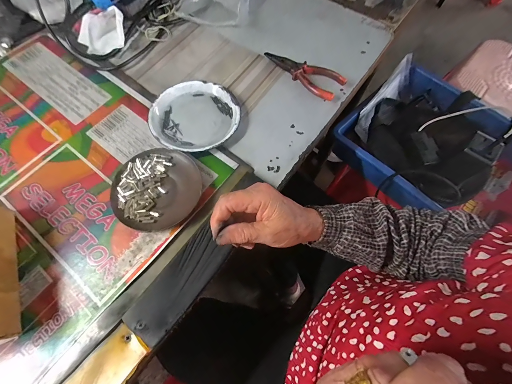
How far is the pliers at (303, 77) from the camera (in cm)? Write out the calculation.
Opposite edges: (266, 57), (333, 93)
Physical span across the line of sight ~ 12.9 cm
Apparent span = sqrt((333 - 266)**2 + (93 - 57)**2) = 76 px
Focal length ~ 240 px
Distance from the camera = focal length * physical span / apparent span = 240 * 12.9 / 76 = 40.7 cm
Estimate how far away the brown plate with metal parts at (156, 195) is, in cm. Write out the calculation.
Opposite edges: (110, 189), (202, 189)
Physical span across the line of sight ~ 12.3 cm
Apparent span = 202 - 110 = 92 px
Distance from the camera = focal length * physical span / apparent span = 240 * 12.3 / 92 = 32.1 cm
